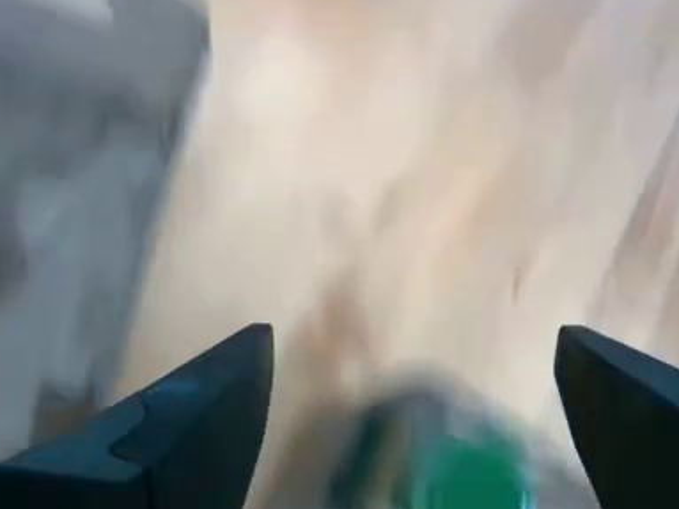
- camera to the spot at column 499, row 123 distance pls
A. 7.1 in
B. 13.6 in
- B.
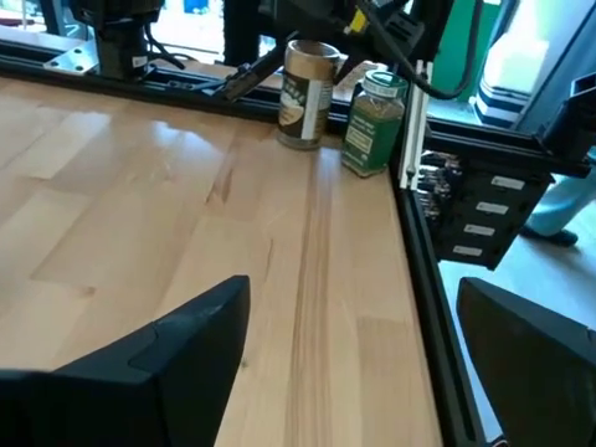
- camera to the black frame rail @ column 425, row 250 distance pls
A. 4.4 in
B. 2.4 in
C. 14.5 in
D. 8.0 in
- C.
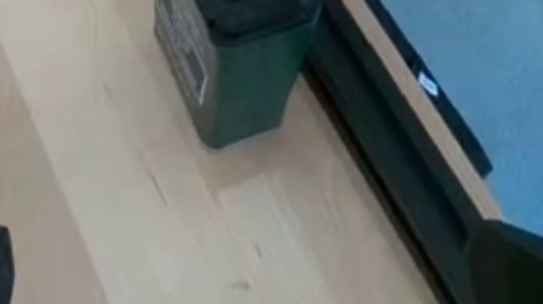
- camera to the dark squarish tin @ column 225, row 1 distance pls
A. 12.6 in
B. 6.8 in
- B.
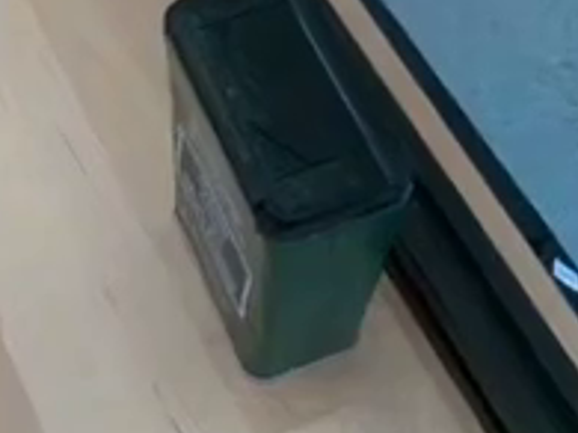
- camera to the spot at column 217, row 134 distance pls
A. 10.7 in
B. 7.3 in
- B.
